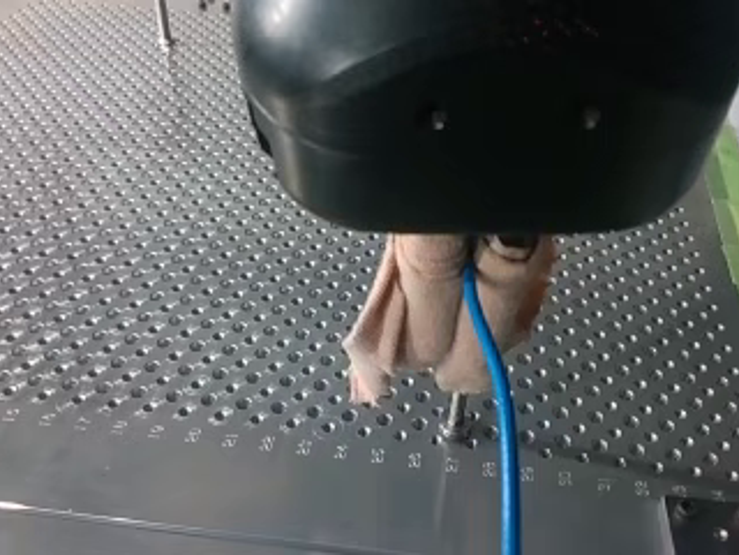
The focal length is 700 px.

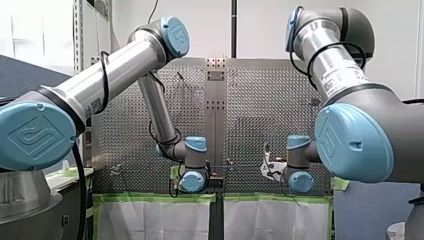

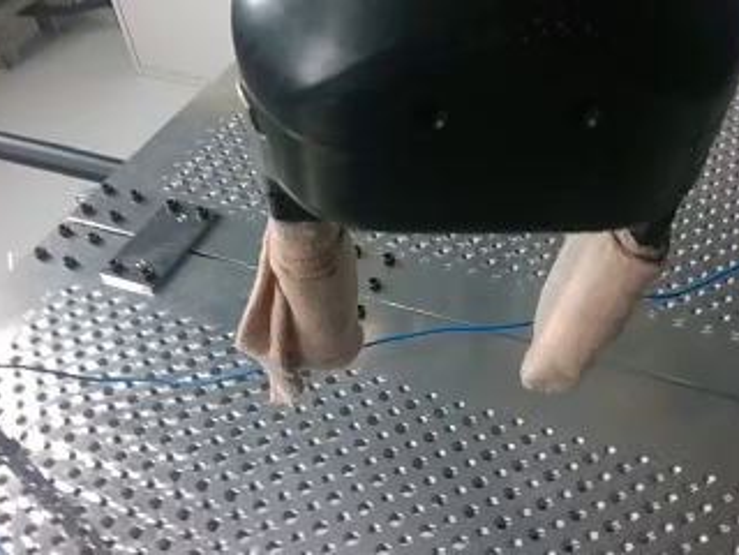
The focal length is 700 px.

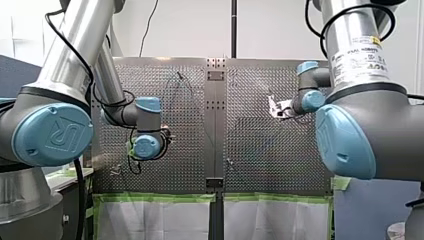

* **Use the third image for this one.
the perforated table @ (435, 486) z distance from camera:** 42.6 centimeters
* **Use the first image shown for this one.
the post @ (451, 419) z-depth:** 37.5 centimeters
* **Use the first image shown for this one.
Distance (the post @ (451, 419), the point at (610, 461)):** 8.9 centimeters
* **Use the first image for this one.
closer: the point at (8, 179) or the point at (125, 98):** The point at (8, 179)
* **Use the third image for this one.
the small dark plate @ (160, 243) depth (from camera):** 59.4 centimeters
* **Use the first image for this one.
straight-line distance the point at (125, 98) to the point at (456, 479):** 50.7 centimeters
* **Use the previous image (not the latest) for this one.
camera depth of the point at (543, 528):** 40.2 centimeters
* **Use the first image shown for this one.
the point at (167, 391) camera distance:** 40.5 centimeters
